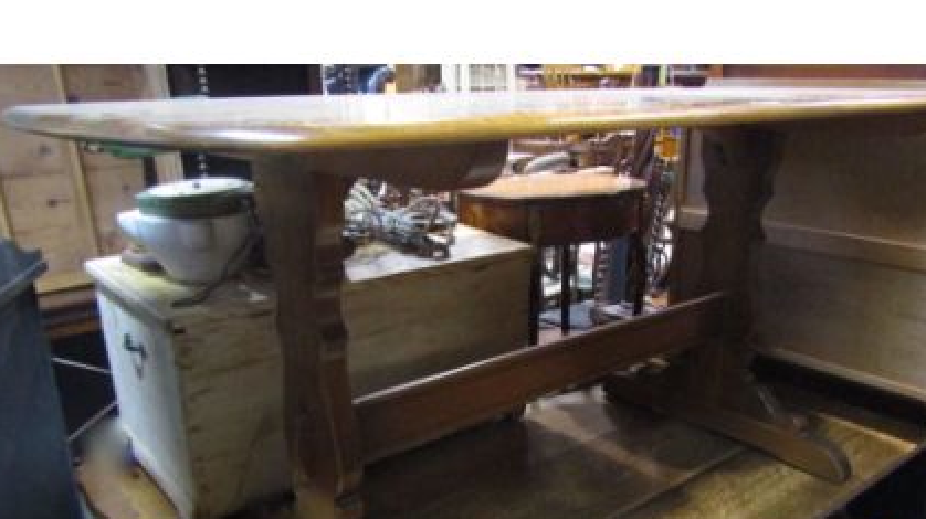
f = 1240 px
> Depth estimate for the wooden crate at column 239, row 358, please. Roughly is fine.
~2.0 metres.
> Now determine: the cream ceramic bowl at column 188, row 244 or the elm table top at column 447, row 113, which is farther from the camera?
The cream ceramic bowl.
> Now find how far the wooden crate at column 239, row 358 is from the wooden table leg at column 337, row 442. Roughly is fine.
~0.3 metres.
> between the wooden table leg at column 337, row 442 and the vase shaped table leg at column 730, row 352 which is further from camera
The vase shaped table leg.
